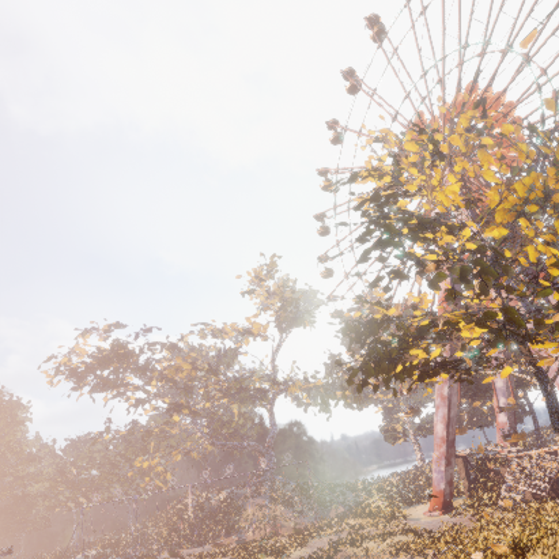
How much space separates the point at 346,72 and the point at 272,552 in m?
49.7

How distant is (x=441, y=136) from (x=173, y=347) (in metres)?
52.2

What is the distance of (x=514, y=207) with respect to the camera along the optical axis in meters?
22.4

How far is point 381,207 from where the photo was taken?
69.7 ft

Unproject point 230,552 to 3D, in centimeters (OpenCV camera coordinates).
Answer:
(-389, 2188, 3251)

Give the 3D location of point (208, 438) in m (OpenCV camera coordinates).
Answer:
(-8.87, 20.46, 53.92)

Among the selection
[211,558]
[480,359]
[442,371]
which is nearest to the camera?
[480,359]

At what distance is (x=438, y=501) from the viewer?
1194 inches

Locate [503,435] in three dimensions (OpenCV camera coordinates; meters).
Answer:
(17.38, 12.14, 31.09)

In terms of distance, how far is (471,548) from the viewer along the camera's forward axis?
17.7 m

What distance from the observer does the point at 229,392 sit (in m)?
52.5

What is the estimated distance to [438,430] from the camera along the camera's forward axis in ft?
103

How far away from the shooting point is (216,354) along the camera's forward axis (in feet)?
206

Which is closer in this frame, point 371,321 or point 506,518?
point 371,321

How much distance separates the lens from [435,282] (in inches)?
519

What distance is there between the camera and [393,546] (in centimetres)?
2268

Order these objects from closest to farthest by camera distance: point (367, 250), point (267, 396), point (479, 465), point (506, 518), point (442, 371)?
1. point (367, 250)
2. point (442, 371)
3. point (506, 518)
4. point (479, 465)
5. point (267, 396)

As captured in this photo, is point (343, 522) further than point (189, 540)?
No

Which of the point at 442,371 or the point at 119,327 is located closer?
the point at 442,371

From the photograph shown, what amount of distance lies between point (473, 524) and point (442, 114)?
32.1 metres

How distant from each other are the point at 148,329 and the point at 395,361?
37218mm

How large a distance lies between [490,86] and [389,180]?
71.1 ft

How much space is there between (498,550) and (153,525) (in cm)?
5987
